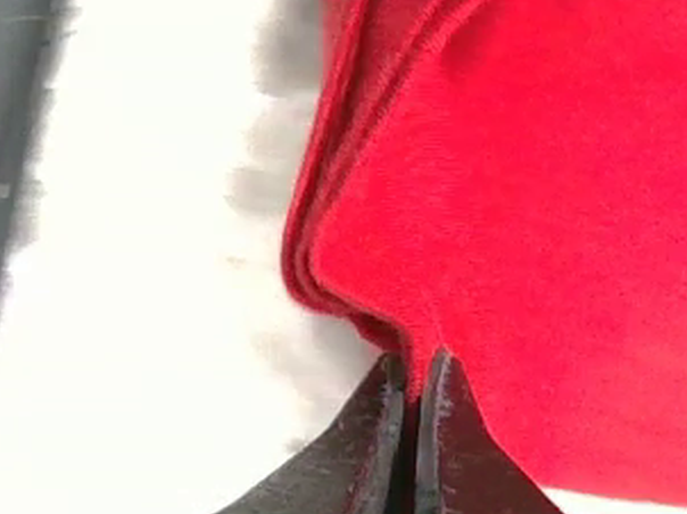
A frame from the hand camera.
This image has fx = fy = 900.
Query: For pixel (503, 460) and pixel (424, 333), whose distance to the camera is larger? Tell me briefly.
Result: pixel (424, 333)
Query: please estimate depth for pixel (442, 301)
Tell me briefly.
Result: 197 mm.
Query: Compute the norm of the vector from pixel (492, 458) to pixel (442, 301). Tell me briefly.
Result: Best guess: 101 mm.
Query: Check whether the distance from the camera to pixel (492, 458) exceeds 200 mm. True or false?
Result: false
